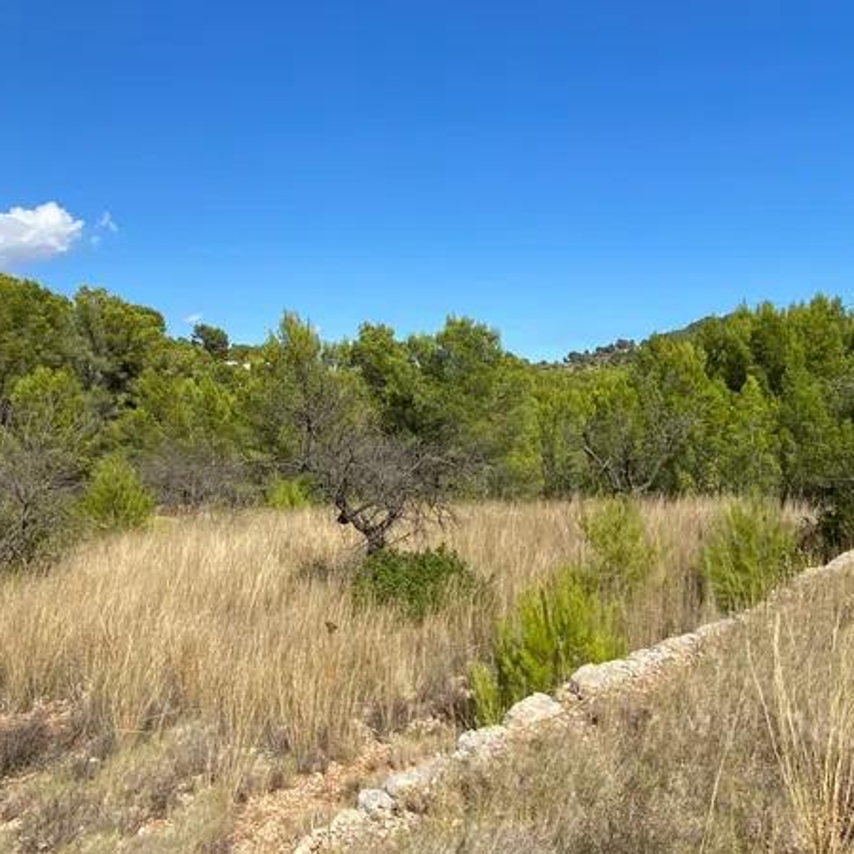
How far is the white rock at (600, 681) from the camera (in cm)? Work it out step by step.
Endpoints: (568, 688), (631, 670)
Actual span ≈ 31.8 cm
Apparent span = √((631 - 568)² + (688 - 670)²) = 66 px
Focal length ≈ 800 px
Distance from the camera = focal length × actual span / apparent span = 800 × 31.8 / 66 = 385.5 cm
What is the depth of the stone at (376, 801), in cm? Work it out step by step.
Endpoints: (356, 802), (395, 802)
Actual span ≈ 14.2 cm
Apparent span = 395 - 356 = 39 px
Distance from the camera = focal length × actual span / apparent span = 800 × 14.2 / 39 = 291.3 cm
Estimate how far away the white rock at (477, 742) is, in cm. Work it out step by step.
Endpoints: (455, 747), (505, 738)
Actual span ≈ 20.8 cm
Apparent span = √((505 - 455)² + (747 - 738)²) = 51 px
Distance from the camera = focal length × actual span / apparent span = 800 × 20.8 / 51 = 326.3 cm
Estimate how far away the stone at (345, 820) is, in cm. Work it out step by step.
Endpoints: (330, 822), (367, 822)
Actual span ≈ 12.7 cm
Apparent span = 367 - 330 = 37 px
Distance from the camera = focal length × actual span / apparent span = 800 × 12.7 / 37 = 274.6 cm
